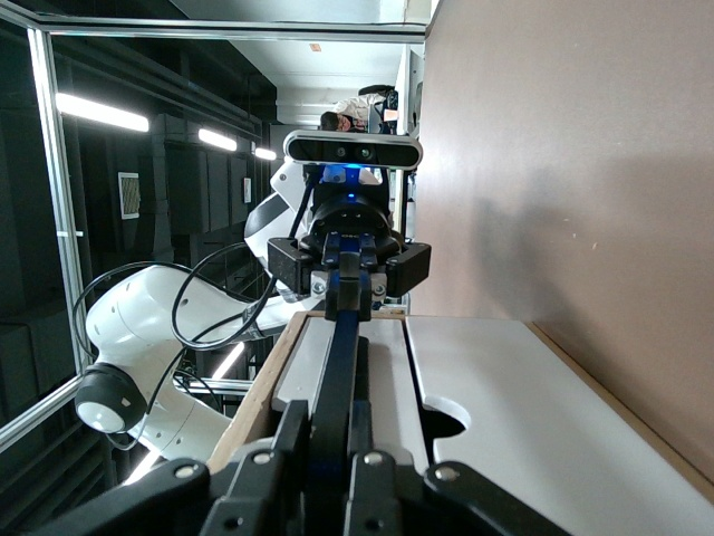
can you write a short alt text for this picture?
a wrist camera view of a white robot arm with a black gripper and a camera mounted on it, beside a white panel with a wooden edge.
Range to the bar at pixel (341, 359)? Tell me briefly.
Somewhere near 19.3 centimeters.
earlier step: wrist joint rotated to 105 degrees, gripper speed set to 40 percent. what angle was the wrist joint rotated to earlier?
the wrist joint was rotated to 105 degrees.
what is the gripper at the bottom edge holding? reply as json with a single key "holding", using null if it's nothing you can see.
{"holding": null}
Taking depth into account, what's the distance between the spot at pixel (669, 410) and the bar at pixel (341, 359)? Tell me briefly.
About 15.7 centimeters.
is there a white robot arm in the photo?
yes, there's a white robot arm on the left side.
